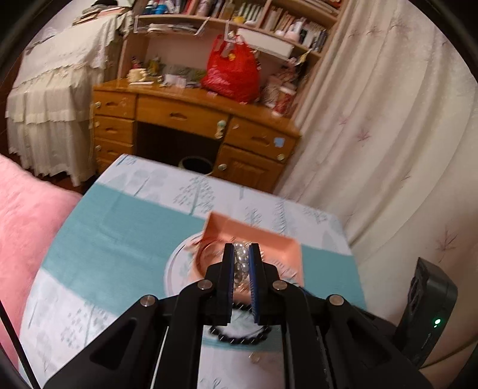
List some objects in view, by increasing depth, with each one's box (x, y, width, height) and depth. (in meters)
black bead bracelet: [209, 303, 63, 42]; 0.217 m
cream mug: [127, 68, 20, 15]; 0.720 m
red plastic bag: [201, 35, 59, 67]; 0.753 m
wooden desk: [93, 79, 207, 113]; 0.862 m
trash bin: [178, 156, 35, 19]; 1.262 m

